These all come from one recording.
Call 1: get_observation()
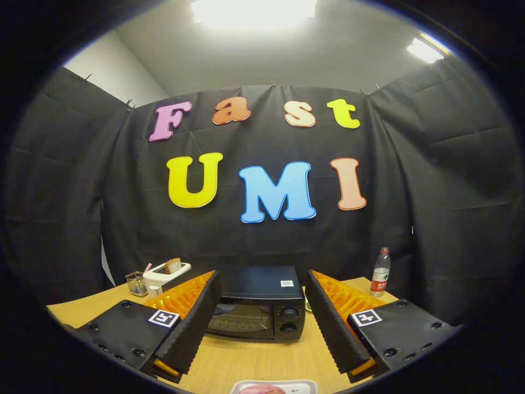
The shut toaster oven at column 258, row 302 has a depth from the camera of thirty centimetres.
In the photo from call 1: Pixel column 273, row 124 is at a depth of eighty-eight centimetres.
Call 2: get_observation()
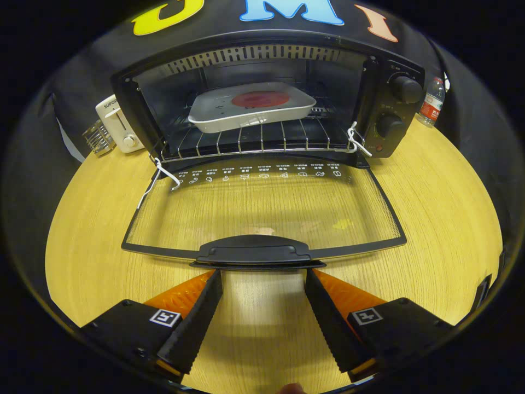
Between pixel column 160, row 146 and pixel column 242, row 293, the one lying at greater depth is pixel column 160, row 146.
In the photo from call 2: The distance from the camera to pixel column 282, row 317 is twelve centimetres.
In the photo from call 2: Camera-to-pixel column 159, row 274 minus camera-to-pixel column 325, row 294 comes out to six centimetres.
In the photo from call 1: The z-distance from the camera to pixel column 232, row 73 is one hundred sixty centimetres.
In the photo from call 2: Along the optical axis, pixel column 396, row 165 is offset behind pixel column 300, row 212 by three centimetres.
